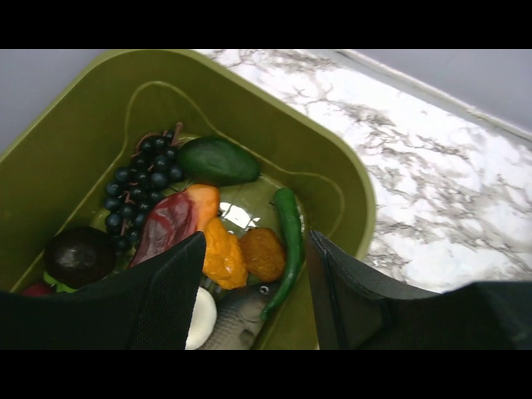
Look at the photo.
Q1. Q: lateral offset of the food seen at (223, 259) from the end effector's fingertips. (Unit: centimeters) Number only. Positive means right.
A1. -4.5

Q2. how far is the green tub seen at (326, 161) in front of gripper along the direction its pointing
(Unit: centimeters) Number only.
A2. 12.0

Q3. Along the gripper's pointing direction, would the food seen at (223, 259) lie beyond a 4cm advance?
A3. Yes.

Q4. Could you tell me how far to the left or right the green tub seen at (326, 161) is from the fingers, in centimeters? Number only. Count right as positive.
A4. 6.5

